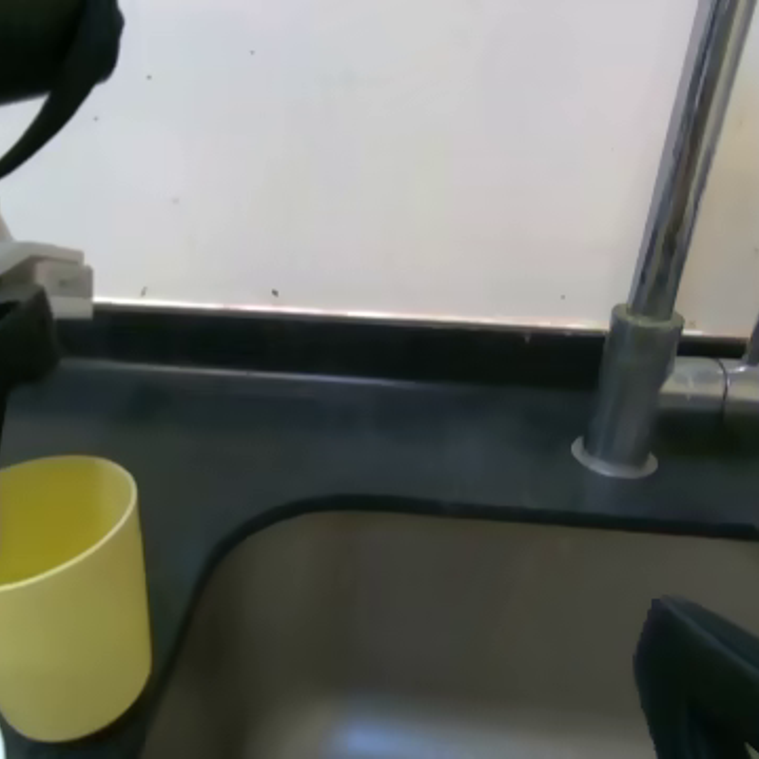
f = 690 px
[request] Which direction, left or right, aligns the end effector with the yellow cup at (62, 601)?
[reply] Left.
[request] If I want the jaws centered on the yellow cup at (62, 601) vertically in the wrist view, how far up or down do I go? Roughly is fine.
[reply] Down: 8 centimeters.
[request] The yellow cup at (62, 601) — how far ahead of the fingertips along the approach axis? Roughly is fine.
[reply] Approx. 8 centimeters.
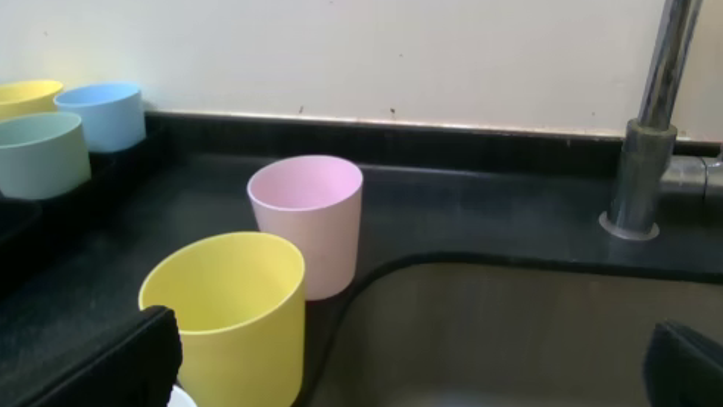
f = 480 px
[request] Which direction, left or right, aligns the end effector with the tap at (672, 80)?
[reply] Right.
[request] The tap at (672, 80) — how far ahead of the fingertips along the approach axis? Roughly is fine.
[reply] Approx. 26 centimeters.
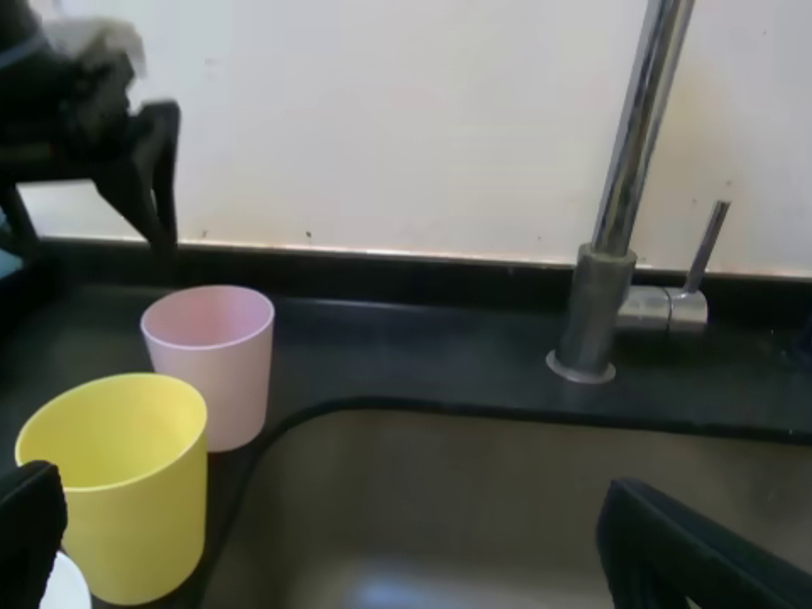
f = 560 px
[request] Which direction, left or right, aligns the end effector with the faucet at (626, 186)?
[reply] Right.
[request] The faucet at (626, 186) — how far ahead of the fingertips along the approach axis? Roughly is fine.
[reply] Approx. 26 centimeters.
